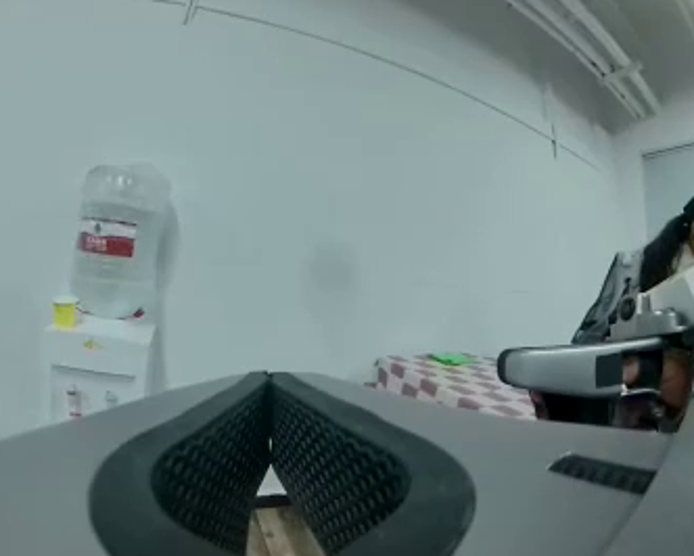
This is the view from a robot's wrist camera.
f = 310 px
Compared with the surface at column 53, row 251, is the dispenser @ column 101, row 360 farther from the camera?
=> no
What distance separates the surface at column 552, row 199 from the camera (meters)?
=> About 2.092 meters.
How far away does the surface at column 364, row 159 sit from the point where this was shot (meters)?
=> Approximately 1.342 meters.
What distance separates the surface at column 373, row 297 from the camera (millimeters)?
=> It's roughly 1400 millimeters from the lens.
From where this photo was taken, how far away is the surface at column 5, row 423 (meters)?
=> 0.735 meters.
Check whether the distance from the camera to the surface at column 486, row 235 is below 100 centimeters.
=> no
